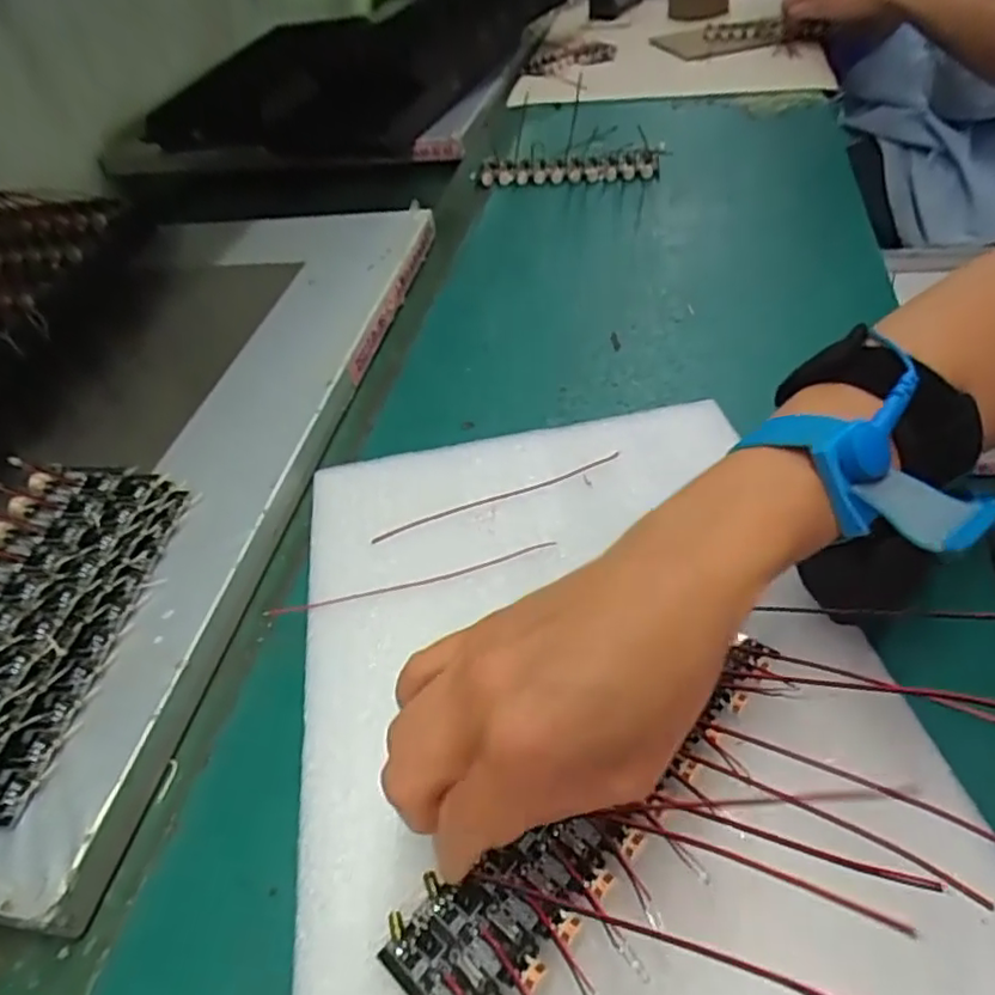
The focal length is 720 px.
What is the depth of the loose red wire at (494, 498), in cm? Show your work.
Endpoints: (370, 541), (618, 456)
Physical span: about 12.8 cm
Span in the image = sqrt((618 - 370)^2 + (541 - 456)^2) = 262 px
Depth = focal length * physical span / span in the image = 720 * 12.8 / 262 = 35.2 cm
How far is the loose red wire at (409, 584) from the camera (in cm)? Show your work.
Endpoints: (264, 616), (554, 545)
Physical span: about 13.2 cm
Span in the image = sqrt((554 - 264)^2 + (616 - 545)^2) = 299 px
Depth = focal length * physical span / span in the image = 720 * 13.2 / 299 = 31.8 cm
